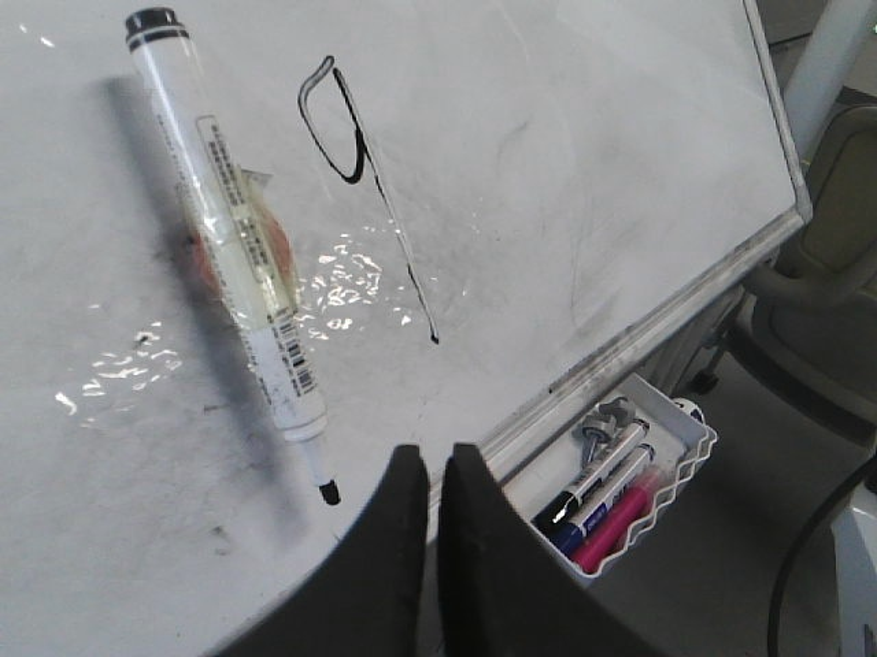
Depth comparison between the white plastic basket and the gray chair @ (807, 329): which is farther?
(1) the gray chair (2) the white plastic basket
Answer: (1)
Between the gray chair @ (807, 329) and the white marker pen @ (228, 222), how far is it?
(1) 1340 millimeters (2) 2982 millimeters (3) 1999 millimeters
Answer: (1)
